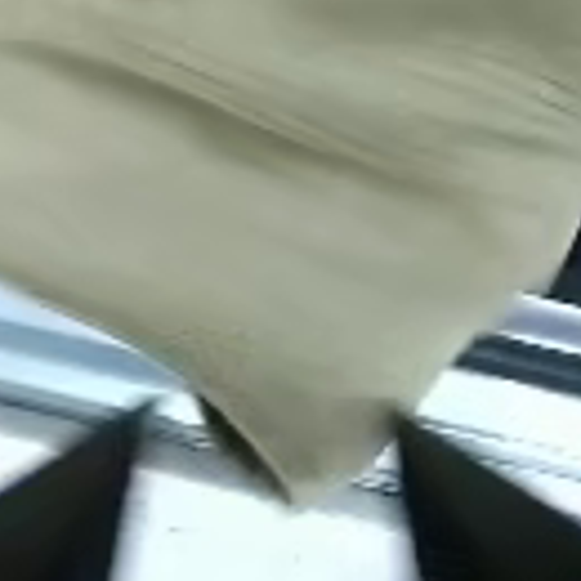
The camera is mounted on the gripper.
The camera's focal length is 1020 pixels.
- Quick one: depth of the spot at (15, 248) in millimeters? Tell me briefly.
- Estimated at 275 mm.
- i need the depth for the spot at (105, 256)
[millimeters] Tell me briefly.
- Around 273 mm.
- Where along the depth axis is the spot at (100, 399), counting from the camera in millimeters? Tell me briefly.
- Looks like 285 mm.
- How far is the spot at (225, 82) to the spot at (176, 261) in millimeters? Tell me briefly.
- Somewhere around 49 mm.
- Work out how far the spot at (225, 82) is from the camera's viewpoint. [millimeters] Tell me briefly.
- 258 mm from the camera.
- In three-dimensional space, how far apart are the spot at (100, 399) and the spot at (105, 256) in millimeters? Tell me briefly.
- Best guess: 42 mm.
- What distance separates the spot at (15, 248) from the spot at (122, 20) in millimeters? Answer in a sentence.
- That's roughly 67 mm.
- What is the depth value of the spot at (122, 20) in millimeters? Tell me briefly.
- Roughly 255 mm.
